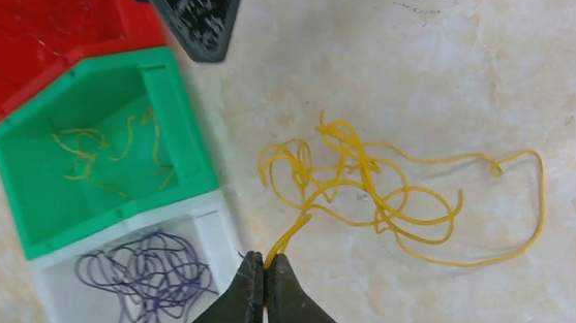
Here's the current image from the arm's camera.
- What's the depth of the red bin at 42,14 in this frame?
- 16.9 inches.
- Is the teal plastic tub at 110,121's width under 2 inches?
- No.
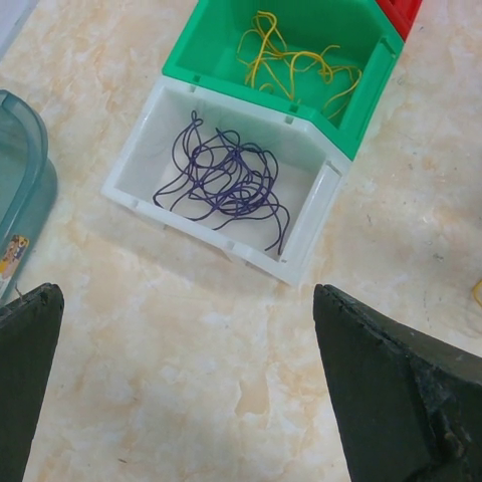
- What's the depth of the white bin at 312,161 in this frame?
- 14.9 inches.
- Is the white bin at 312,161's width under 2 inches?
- No.
